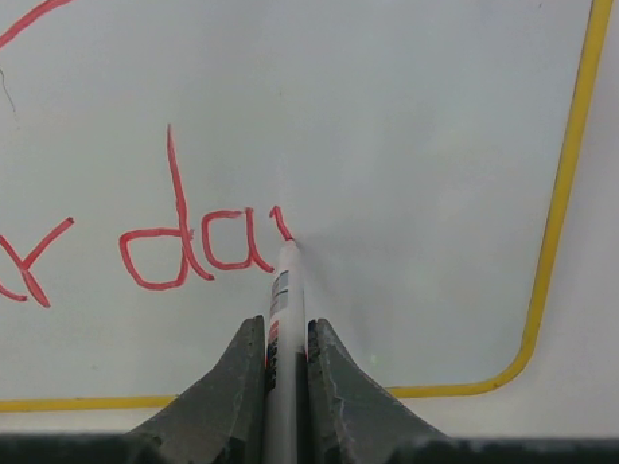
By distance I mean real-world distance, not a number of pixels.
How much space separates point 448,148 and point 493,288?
0.066 metres

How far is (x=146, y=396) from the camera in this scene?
0.258 meters

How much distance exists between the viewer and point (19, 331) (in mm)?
242

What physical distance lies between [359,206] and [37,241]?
0.127 m

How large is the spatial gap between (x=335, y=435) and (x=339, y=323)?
17.1 cm

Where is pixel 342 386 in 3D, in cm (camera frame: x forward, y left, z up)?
(9.6, -0.5, -2.6)

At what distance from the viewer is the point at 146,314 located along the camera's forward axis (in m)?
0.241

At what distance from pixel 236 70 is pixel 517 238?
0.127 m

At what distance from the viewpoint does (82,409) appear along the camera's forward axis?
0.854ft

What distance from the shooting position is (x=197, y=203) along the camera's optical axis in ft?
0.725

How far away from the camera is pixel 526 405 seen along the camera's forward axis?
0.925ft

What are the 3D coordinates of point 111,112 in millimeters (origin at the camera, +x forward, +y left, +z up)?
(205, 70, 42)

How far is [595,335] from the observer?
30.0 centimetres

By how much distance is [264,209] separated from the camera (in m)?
0.223

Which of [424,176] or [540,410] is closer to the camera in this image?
[424,176]

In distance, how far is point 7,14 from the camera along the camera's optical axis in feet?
0.622

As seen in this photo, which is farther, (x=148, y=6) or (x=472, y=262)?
(x=472, y=262)

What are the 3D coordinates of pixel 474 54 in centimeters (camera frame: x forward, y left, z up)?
(20.2, -5.6, 6.0)

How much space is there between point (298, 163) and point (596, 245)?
0.652 ft

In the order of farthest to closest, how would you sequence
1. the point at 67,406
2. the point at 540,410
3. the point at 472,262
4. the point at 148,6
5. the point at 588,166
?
the point at 588,166
the point at 540,410
the point at 67,406
the point at 472,262
the point at 148,6

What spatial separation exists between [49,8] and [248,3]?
0.212ft

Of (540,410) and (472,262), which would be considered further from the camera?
(540,410)

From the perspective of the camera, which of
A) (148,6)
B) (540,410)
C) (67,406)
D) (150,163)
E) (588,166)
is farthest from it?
(588,166)
